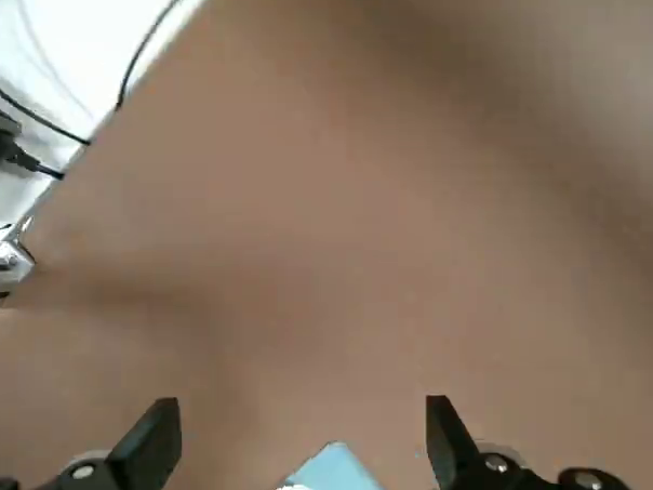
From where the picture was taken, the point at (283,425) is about 415 mm away.
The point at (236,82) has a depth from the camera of 423 mm.
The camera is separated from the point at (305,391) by 414 mm.
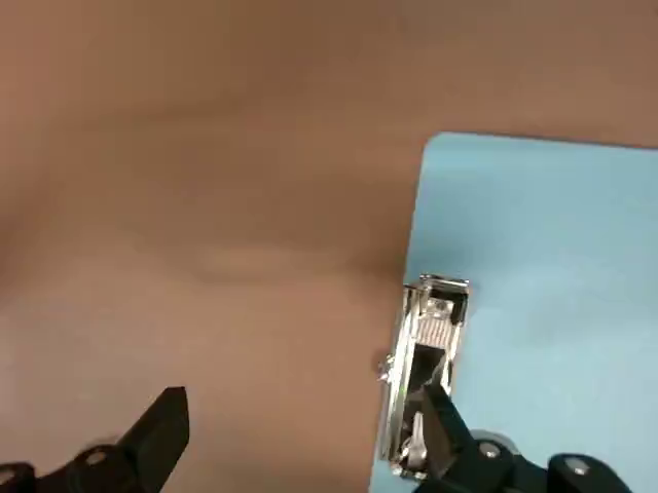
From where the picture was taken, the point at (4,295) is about 271 mm away.
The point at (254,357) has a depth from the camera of 224 mm.
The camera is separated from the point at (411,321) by 192 mm.
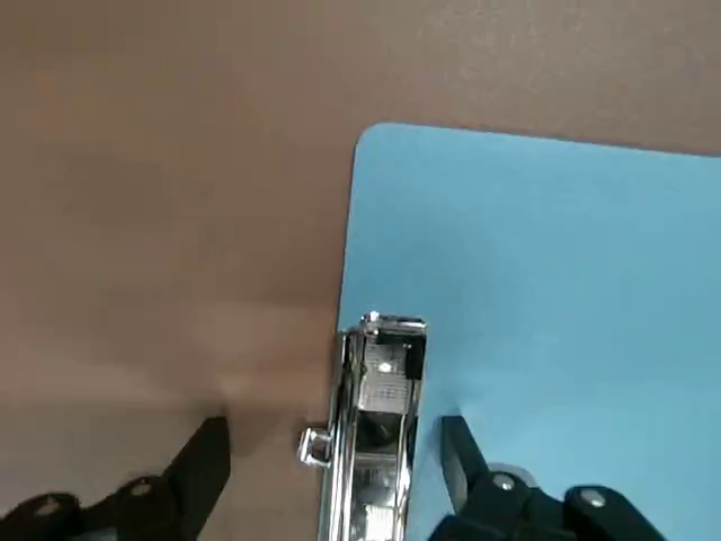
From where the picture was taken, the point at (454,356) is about 145 mm away.
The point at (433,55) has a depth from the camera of 135 mm.
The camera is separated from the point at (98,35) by 134 mm.
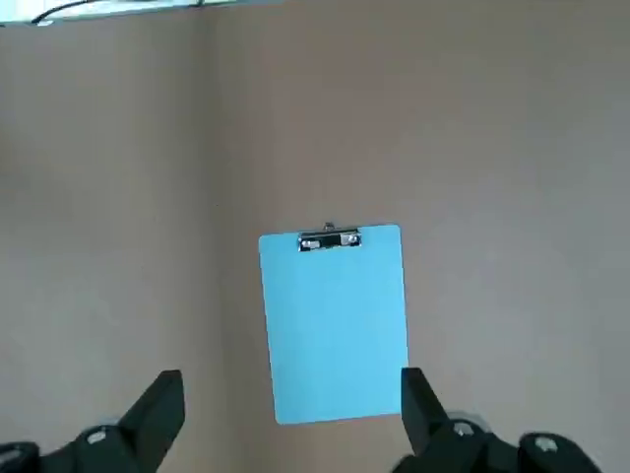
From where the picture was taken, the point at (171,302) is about 594 mm away.
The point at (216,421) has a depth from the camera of 604 mm.
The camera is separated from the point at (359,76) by 582 mm.
